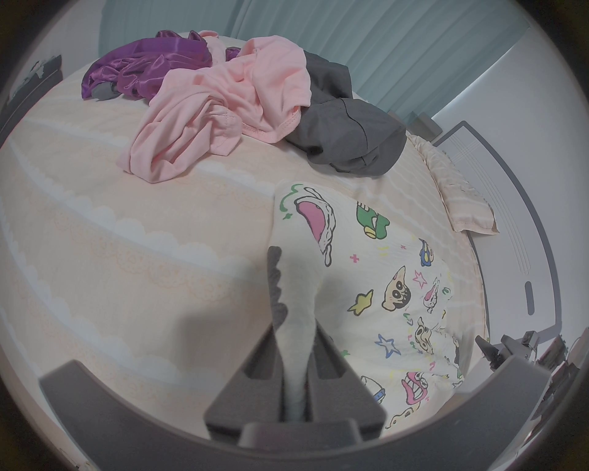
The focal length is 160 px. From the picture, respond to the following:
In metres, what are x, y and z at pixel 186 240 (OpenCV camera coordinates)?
(-0.075, 0.003, 0.098)

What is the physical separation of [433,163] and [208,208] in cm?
98.7

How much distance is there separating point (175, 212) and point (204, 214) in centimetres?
2.2

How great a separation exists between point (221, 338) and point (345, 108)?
0.818 ft

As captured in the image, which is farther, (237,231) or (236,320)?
(237,231)

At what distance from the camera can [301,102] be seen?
0.129 meters

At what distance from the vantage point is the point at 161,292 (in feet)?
0.257

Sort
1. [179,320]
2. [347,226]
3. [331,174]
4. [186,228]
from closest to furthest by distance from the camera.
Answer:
1. [179,320]
2. [186,228]
3. [347,226]
4. [331,174]

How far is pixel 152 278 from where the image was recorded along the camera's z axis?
79mm

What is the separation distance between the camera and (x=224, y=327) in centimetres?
8.8

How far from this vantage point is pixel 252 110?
14.3 cm

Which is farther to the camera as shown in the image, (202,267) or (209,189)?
(209,189)

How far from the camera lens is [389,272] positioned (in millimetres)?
139

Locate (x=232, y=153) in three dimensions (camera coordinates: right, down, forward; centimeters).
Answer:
(-6.2, -8.3, 14.3)

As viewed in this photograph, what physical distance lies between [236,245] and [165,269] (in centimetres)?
5.2

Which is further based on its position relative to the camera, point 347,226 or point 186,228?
point 347,226

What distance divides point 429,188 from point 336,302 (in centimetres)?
65.0

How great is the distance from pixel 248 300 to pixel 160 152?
0.436ft

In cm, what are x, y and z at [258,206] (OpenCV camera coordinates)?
(-3.1, -2.5, 13.3)

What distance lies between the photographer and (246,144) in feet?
0.512

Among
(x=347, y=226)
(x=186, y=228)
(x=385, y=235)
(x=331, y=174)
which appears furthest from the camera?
(x=331, y=174)

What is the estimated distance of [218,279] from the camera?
9.8cm

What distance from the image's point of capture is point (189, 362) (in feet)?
0.226
